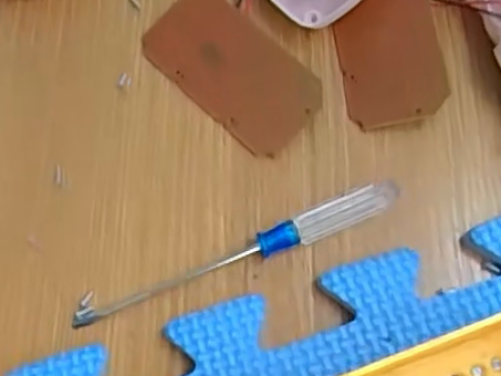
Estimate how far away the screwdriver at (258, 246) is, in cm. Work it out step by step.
Edge pixels: (71, 322), (396, 193)
Real span across the view ≈ 12.2 cm
Apparent span = sqrt((396 - 71)^2 + (322 - 193)^2) = 350 px
Focal length ≈ 710 px
Depth = focal length * real span / apparent span = 710 * 12.2 / 350 = 24.7 cm
